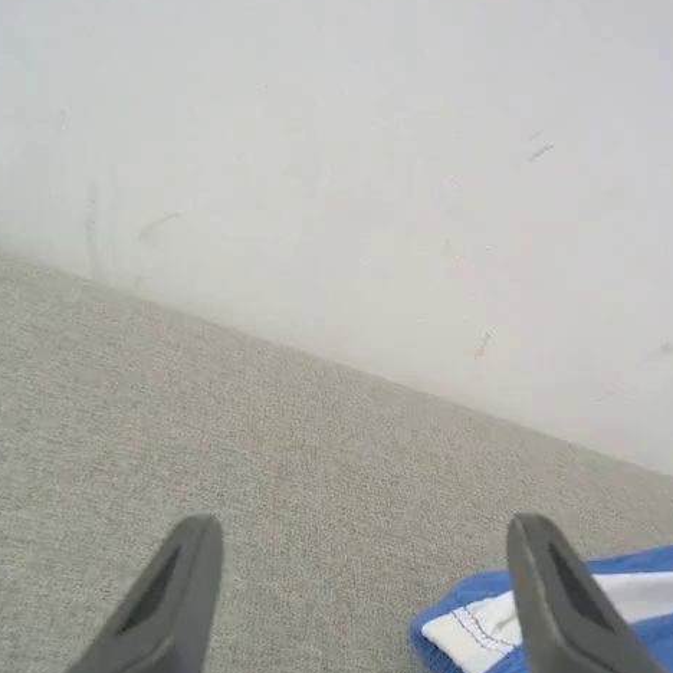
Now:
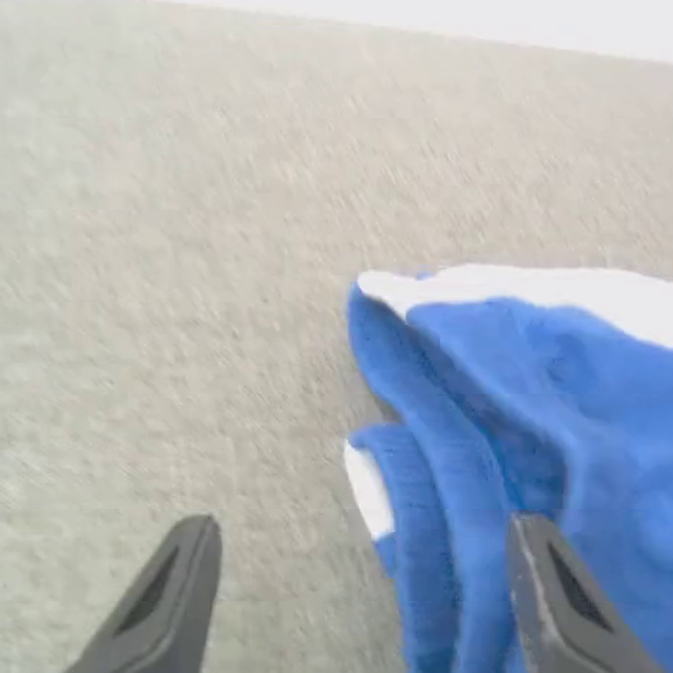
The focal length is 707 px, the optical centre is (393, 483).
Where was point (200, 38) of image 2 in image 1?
[418, 455]
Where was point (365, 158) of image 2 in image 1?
hidden
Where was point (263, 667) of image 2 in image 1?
out of view
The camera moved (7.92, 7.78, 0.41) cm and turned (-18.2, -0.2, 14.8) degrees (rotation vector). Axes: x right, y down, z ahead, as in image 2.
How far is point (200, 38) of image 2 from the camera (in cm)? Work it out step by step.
Match in image 1: (418, 455)
Lens distortion: too large to triangulate
Depth ~ 30.1 cm
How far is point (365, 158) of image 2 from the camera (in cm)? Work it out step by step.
Match in image 1: hidden, so can't triangulate
Depth ~ 26.3 cm
